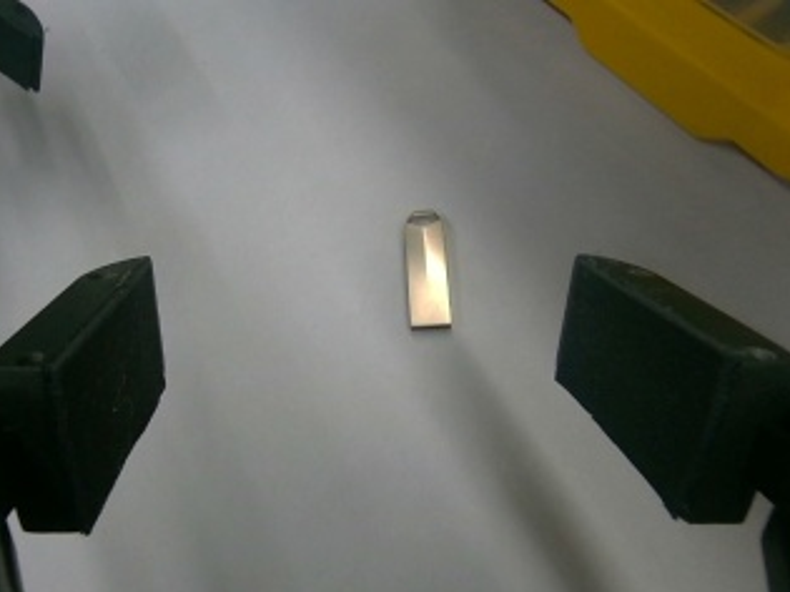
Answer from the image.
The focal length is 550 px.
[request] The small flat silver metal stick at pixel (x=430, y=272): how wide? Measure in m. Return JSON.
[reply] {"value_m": 0.012}
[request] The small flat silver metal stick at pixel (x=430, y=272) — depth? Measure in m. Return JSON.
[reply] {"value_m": 0.167}
